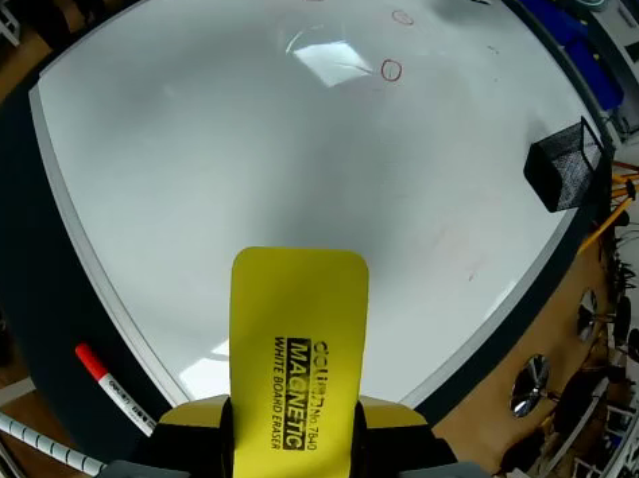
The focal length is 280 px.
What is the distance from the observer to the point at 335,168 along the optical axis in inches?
9.14

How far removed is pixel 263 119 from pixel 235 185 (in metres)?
0.066

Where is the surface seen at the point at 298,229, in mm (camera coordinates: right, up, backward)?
(-16, 7, -220)

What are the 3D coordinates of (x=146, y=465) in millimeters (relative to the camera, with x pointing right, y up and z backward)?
(-45, -58, -46)

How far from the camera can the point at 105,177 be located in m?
0.198

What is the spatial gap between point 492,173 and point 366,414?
287 mm

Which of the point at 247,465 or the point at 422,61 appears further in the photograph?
the point at 422,61

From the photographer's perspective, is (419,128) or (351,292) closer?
(351,292)

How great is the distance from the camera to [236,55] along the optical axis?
23.5 centimetres

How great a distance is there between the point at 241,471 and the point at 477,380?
0.874 feet

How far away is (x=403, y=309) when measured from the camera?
0.226 m

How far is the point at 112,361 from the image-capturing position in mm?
181

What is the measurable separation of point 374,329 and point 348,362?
0.452 ft

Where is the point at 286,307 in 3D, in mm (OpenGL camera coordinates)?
(-11, -23, -93)

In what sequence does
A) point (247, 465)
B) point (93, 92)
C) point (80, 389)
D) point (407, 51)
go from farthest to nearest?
point (407, 51) → point (93, 92) → point (80, 389) → point (247, 465)

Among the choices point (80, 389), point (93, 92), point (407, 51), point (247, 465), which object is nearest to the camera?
point (247, 465)

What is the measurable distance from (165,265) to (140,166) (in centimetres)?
9.2

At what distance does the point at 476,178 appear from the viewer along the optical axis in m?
0.260

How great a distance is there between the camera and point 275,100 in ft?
0.765

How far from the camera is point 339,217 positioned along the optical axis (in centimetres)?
22.7

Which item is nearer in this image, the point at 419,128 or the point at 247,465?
the point at 247,465

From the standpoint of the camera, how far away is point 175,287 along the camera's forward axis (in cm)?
19.7

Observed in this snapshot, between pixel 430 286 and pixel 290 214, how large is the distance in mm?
134
